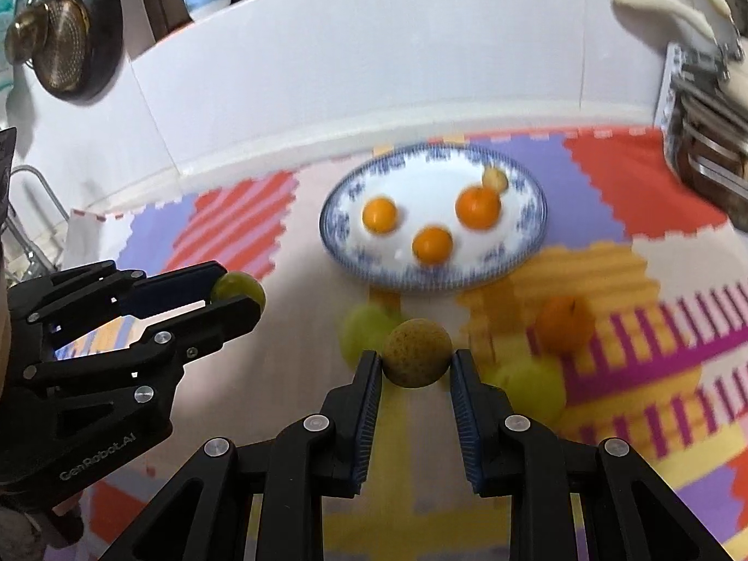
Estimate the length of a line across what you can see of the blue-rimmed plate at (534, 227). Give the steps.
Actual span ≈ 21.8 cm
Edges: (319, 221), (547, 213)
Span in pixels = sqrt((547 - 319)^2 + (221 - 213)^2) = 228 px
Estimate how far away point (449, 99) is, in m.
0.375
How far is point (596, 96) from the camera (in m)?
0.361
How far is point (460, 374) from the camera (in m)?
0.105
